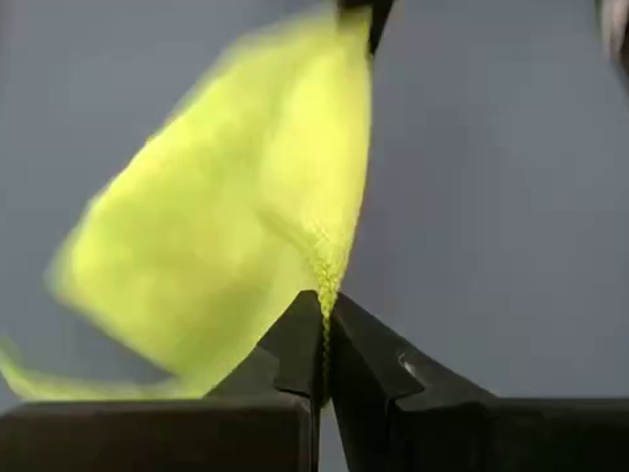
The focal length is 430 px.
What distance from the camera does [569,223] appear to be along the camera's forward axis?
408mm

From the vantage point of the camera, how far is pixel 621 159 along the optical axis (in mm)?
448

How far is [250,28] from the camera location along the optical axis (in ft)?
1.582

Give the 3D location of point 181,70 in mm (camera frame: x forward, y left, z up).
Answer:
(446, 143, 178)

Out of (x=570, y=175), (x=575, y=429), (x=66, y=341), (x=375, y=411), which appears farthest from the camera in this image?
(x=570, y=175)

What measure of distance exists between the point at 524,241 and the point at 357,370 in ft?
1.204

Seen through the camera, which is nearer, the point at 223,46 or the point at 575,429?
the point at 575,429

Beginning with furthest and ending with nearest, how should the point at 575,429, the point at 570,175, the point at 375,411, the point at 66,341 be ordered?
the point at 570,175 → the point at 66,341 → the point at 375,411 → the point at 575,429

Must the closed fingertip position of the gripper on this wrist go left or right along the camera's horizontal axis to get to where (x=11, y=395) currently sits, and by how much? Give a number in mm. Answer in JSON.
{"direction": "left", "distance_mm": 223}

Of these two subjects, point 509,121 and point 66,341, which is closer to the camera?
point 66,341

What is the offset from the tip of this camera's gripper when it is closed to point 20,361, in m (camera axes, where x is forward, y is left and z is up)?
(0.191, 0.224, -0.074)

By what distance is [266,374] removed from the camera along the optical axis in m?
0.065

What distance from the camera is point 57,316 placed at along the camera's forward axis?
1.043ft

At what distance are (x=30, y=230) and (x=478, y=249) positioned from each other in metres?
0.393

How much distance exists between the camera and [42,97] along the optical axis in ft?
1.352

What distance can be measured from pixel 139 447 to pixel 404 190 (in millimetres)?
389

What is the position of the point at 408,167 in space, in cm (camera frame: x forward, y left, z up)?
(41.8, -8.9, 6.6)

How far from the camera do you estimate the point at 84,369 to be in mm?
303

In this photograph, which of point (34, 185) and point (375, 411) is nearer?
point (375, 411)

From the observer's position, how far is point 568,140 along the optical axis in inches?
17.80

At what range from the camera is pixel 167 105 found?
42.2 centimetres

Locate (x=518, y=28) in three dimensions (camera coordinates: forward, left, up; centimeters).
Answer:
(52.1, -24.0, 24.6)

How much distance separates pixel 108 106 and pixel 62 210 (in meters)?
0.123

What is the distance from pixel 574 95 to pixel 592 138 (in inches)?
2.31

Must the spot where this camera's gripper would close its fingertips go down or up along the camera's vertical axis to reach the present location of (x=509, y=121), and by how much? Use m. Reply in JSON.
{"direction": "up", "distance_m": 0.139}

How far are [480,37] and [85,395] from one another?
543 mm

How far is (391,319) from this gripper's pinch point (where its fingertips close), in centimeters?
25.1
